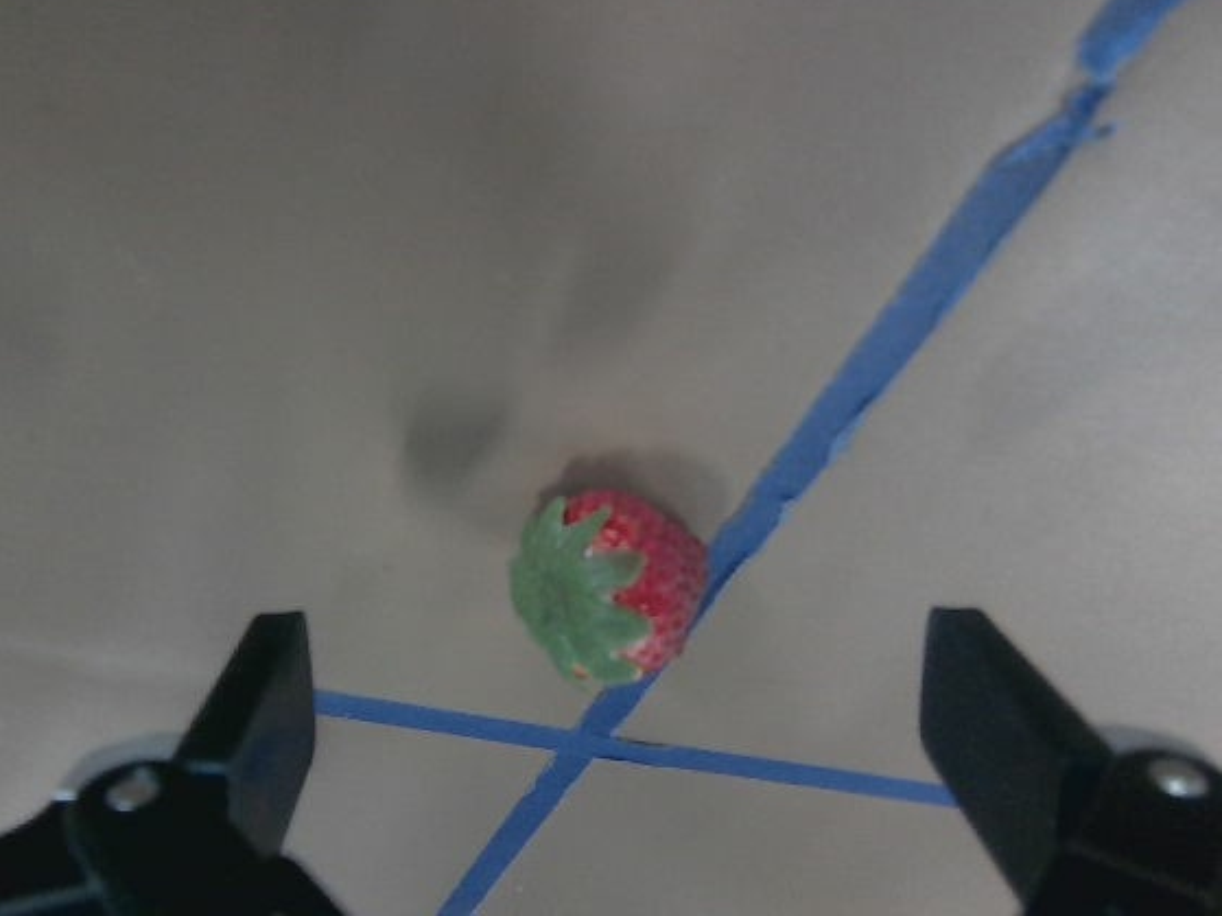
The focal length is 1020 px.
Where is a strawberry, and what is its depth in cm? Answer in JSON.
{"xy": [606, 571], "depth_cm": 15.9}
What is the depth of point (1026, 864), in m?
0.112
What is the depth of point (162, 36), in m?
0.121
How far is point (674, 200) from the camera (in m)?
0.139
